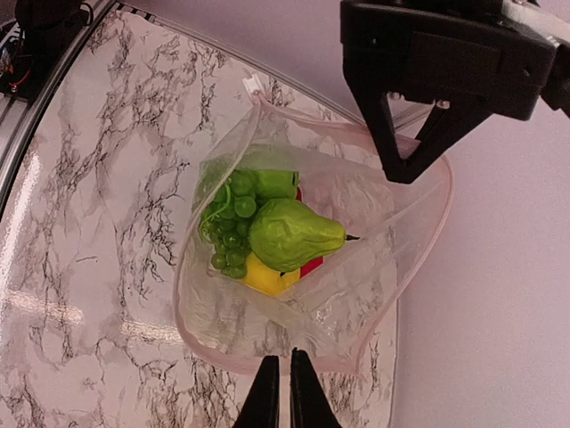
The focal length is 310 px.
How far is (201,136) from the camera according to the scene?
1.473 ft

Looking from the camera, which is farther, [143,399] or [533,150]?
[533,150]

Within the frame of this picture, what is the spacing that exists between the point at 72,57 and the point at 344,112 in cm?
59.2

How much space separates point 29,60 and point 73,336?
0.376 meters

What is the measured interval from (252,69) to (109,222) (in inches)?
15.30

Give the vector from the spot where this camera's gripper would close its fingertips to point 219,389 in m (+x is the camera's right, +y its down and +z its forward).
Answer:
(-0.079, 0.185, 0.265)

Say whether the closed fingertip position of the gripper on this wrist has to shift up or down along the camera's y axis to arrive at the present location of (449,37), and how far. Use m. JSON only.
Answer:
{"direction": "up", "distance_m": 0.097}

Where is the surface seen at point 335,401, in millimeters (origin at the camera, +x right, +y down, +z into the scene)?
(99, 326, 453)

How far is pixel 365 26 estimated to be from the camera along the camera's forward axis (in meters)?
0.069

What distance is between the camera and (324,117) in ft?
2.060

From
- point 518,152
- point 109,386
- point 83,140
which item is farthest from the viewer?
point 518,152

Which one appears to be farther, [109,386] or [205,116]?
[205,116]

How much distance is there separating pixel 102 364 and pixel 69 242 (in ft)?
0.488

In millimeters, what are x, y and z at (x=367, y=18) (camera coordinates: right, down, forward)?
(23, -50, 67)

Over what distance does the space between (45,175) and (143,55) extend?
0.252m

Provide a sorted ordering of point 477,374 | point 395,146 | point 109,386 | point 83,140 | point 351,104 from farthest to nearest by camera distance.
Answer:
1. point 351,104
2. point 477,374
3. point 83,140
4. point 109,386
5. point 395,146

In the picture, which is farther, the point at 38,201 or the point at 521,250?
the point at 521,250

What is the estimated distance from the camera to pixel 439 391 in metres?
0.474

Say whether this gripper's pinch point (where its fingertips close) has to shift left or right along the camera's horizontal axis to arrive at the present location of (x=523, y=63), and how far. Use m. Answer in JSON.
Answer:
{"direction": "right", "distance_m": 0.067}

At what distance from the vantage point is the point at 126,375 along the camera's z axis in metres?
0.300

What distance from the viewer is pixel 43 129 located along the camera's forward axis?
0.311 m

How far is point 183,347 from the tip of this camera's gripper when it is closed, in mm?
309

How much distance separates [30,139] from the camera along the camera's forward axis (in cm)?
29.9

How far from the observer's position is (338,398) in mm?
459

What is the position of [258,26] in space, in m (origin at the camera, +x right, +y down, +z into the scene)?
(-0.038, -0.374, 0.543)

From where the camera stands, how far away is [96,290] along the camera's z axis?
31.1 cm

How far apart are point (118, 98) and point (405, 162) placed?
40.5cm
